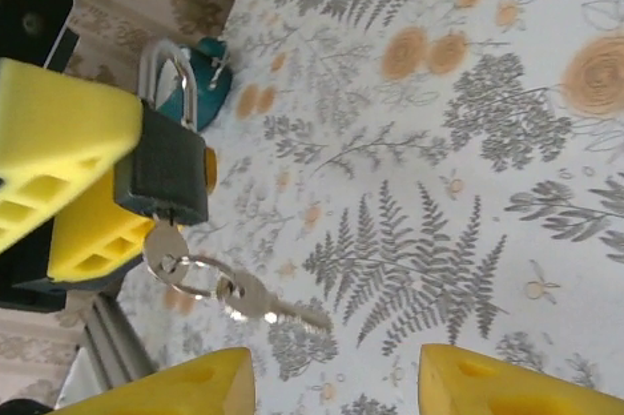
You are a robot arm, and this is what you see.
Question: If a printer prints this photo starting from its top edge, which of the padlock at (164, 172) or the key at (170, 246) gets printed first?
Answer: The padlock

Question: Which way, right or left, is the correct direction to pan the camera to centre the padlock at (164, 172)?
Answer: Left

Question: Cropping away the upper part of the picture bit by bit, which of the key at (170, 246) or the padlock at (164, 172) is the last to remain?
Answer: The key

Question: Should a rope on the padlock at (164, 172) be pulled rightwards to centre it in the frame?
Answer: Yes

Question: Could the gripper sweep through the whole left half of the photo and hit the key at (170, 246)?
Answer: Yes

